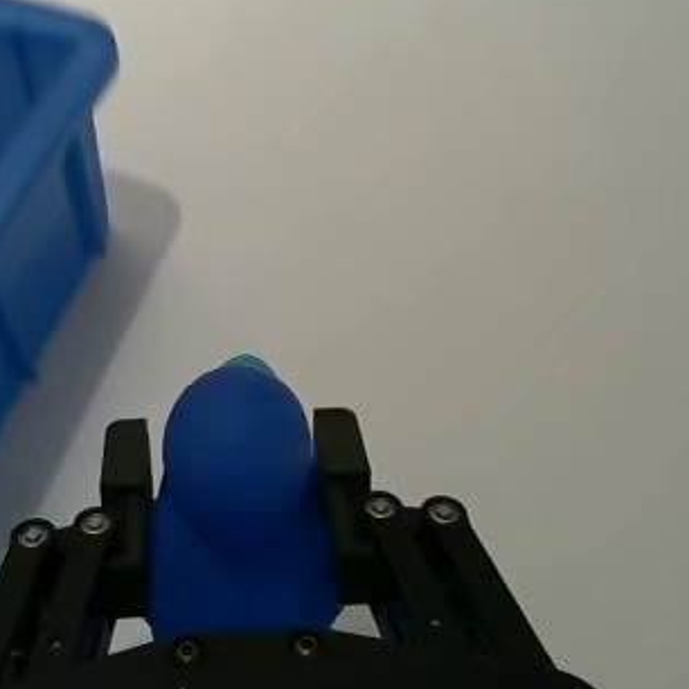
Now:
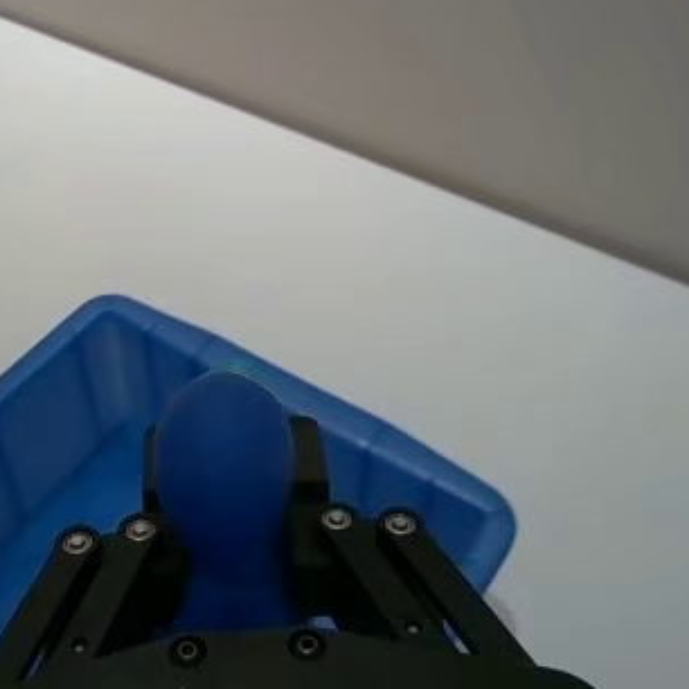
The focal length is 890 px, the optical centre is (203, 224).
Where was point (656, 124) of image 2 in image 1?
out of view
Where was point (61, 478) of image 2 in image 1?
out of view
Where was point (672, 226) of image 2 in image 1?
out of view
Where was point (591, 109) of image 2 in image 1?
out of view
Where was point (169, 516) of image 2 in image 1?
on the gripper
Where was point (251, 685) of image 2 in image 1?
on the gripper
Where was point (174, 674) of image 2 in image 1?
on the gripper
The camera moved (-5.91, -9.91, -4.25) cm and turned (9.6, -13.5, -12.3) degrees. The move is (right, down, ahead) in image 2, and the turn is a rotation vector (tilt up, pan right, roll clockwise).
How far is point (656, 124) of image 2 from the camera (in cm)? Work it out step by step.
Same point in image 1: out of view, so can't triangulate
Depth by eye ≈ 42.3 cm
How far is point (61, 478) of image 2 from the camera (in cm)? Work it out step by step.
Same point in image 1: out of view, so can't triangulate
Depth by eye ≈ 36.8 cm
